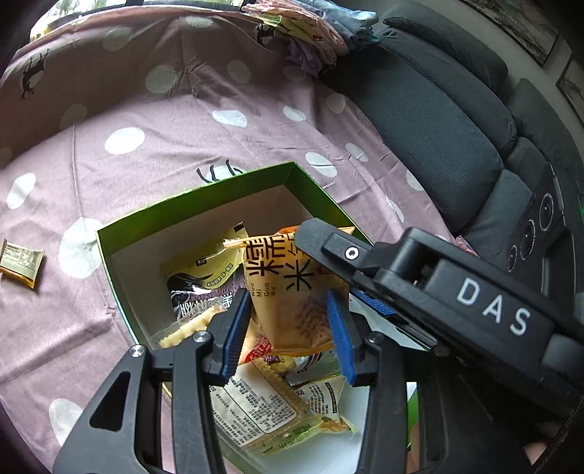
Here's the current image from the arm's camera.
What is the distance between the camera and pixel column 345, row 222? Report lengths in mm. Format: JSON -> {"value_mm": 210}
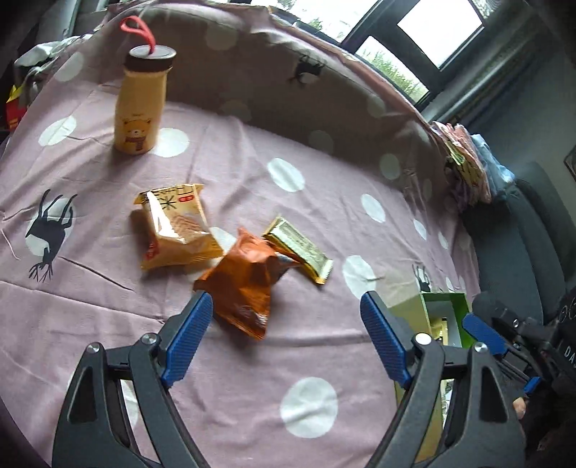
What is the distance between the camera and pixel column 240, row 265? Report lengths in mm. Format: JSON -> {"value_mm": 177}
